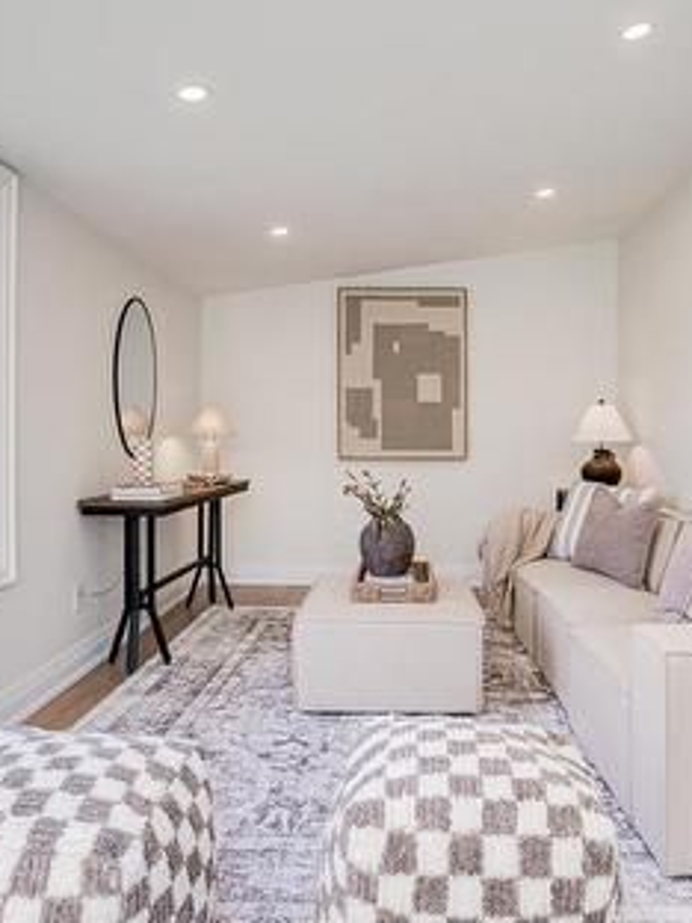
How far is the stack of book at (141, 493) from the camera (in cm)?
363.9
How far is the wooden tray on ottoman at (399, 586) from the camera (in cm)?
317.6
